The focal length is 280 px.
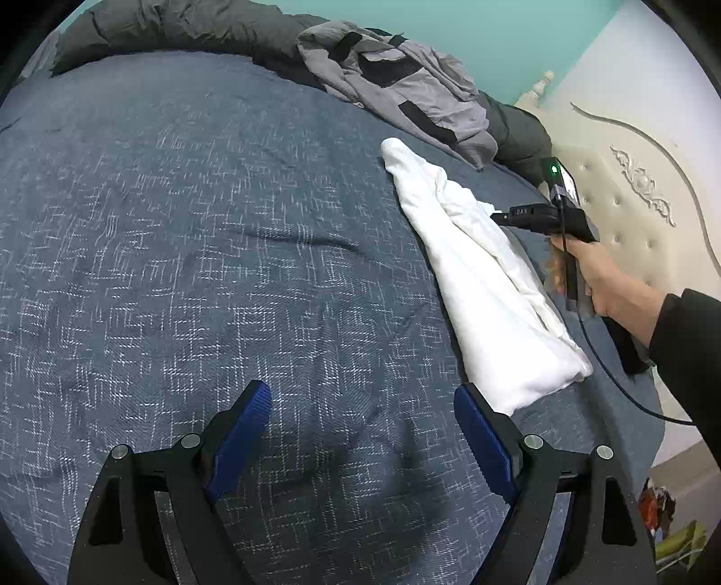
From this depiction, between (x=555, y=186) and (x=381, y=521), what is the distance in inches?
15.01

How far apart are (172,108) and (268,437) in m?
0.35

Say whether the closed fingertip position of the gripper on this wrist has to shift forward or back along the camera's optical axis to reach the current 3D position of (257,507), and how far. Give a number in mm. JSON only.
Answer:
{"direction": "back", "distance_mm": 45}

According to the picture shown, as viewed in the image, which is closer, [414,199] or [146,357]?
[146,357]

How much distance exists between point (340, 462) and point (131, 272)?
14.9 centimetres

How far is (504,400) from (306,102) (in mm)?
508

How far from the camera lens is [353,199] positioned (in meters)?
0.24

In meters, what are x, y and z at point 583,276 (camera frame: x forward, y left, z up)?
(0.249, -0.272, 0.028)

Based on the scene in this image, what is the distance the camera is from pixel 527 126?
2.410 feet

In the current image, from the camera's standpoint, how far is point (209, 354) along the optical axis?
11.4 cm

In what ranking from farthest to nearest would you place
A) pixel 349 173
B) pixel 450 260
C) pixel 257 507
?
1. pixel 349 173
2. pixel 450 260
3. pixel 257 507

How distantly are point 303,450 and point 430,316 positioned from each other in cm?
14.2

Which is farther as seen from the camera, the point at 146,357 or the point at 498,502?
the point at 498,502

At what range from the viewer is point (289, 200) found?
196 millimetres

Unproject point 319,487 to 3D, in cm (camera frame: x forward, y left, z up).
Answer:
(10.6, 1.9, -8.9)

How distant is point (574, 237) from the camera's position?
9.88 inches

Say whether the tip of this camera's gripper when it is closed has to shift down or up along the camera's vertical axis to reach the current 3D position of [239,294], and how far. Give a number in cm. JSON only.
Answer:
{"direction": "up", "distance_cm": 3.7}

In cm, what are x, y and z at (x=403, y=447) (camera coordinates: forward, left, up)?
(14.0, -2.5, -8.6)

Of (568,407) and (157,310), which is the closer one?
(157,310)

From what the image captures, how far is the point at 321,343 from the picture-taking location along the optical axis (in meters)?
0.15

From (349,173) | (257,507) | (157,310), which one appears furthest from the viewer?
(349,173)

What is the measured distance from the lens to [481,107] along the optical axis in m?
0.62

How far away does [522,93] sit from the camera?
894 mm

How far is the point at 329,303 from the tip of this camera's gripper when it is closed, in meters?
0.05

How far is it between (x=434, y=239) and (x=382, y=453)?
18.9cm

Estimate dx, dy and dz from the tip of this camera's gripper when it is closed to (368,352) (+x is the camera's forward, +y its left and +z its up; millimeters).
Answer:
(32, -6, 3)

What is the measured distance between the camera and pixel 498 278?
0.27 meters
